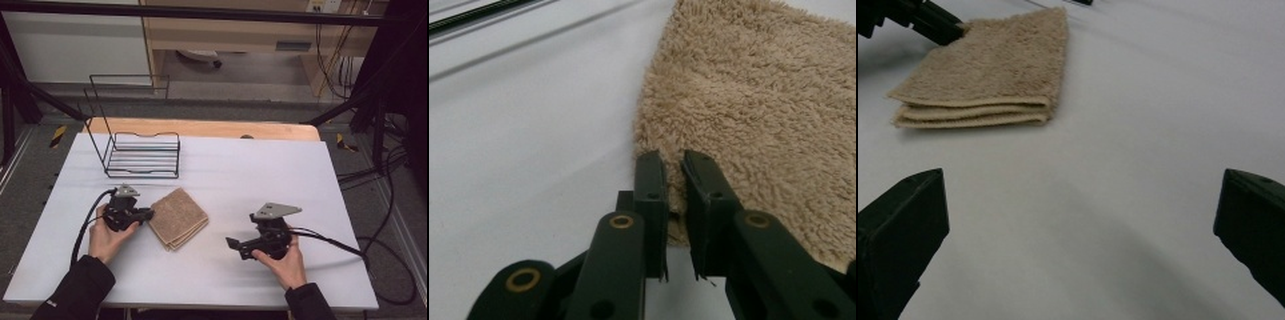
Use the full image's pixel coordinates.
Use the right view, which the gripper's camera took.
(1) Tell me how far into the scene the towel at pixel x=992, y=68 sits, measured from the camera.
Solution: 22.1 centimetres.
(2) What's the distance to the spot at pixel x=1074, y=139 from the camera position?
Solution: 19.1 centimetres.
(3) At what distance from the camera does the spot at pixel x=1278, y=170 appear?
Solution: 16.1 centimetres.
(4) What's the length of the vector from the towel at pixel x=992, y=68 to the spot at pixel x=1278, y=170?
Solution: 19.8 centimetres.
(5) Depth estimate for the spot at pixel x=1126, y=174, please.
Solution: 17.1 centimetres.
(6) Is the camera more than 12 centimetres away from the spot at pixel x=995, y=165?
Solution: Yep.
